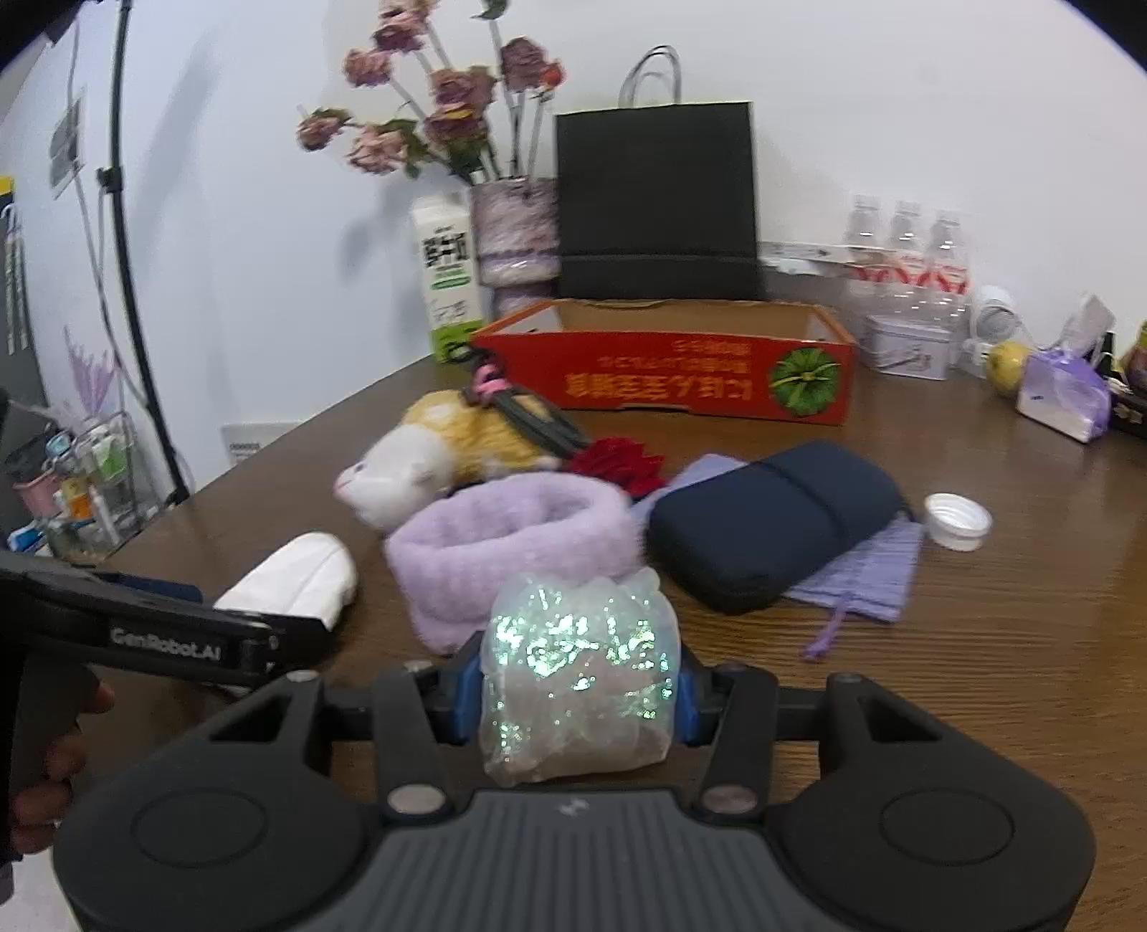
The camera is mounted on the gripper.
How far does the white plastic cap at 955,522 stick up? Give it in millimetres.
18 millimetres
